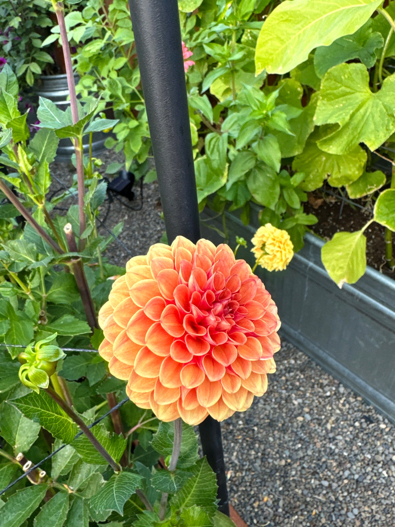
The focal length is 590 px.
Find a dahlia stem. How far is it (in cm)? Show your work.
Position in the image: (172, 463)
Endpoints: (161, 519), (180, 417)
Size in pixels = √((180 - 161)² + (519 - 417)²) = 104 px
True size ≈ 7.4 cm
Depth = focal length · true size / size in pixels = 590 · 7.4 / 104 = 42.0 cm
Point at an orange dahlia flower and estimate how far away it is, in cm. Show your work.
Position in the image: (190, 331)
Endpoints: (148, 252), (236, 410)
Size in pixels = √((236 - 148)² + (410 - 252)²) = 181 px
True size ≈ 11.1 cm
Depth = focal length · true size / size in pixels = 590 · 11.1 / 181 = 36.2 cm
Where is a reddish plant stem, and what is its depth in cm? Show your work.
Position in the image: (81, 279)
Endpoints: (66, 224), (93, 329)
Size in pixels = √((93 - 66)² + (329 - 224)²) = 108 px
True size ≈ 9.5 cm
Depth = focal length · true size / size in pixels = 590 · 9.5 / 108 = 51.9 cm
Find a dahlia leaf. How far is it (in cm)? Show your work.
Position in the image: (47, 415)
Endpoints: (20, 397), (101, 459)
Size in pixels = √((101 - 20)² + (459 - 397)²) = 102 px
True size ≈ 6.5 cm
Depth = focal length · true size / size in pixels = 590 · 6.5 / 102 = 37.6 cm
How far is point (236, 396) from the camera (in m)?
0.367
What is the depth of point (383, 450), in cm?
92.2
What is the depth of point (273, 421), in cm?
98.2
